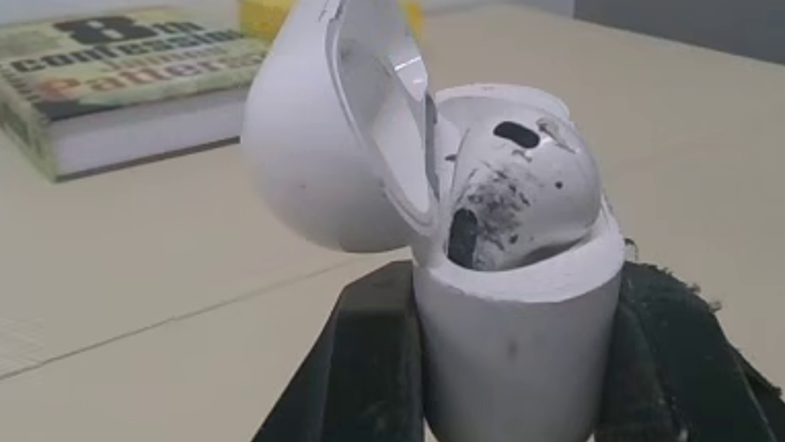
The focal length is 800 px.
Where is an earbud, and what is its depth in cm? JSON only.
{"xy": [527, 188], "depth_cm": 7.4}
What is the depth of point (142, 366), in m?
0.261
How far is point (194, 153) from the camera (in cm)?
44.6
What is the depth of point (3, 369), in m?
0.258
